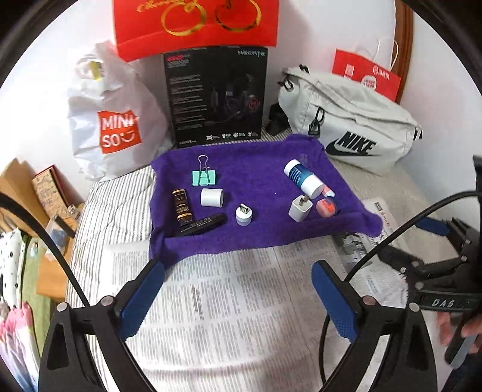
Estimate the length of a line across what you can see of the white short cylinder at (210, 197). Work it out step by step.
Actual span: about 3.6 cm
Edges: (200, 197), (223, 198)
Span in the image = sqrt((223 - 200)^2 + (198 - 197)^2) = 23 px
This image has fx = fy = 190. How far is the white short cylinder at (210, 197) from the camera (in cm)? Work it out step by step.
Distance = focal length * actual span / span in the image = 190 * 3.6 / 23 = 29.7 cm
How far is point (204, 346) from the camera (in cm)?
17.2
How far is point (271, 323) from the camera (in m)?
0.193
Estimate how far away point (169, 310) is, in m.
0.200
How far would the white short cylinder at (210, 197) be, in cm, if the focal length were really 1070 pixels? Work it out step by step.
Distance = focal length * actual span / span in the image = 1070 * 3.6 / 23 = 167.5 cm
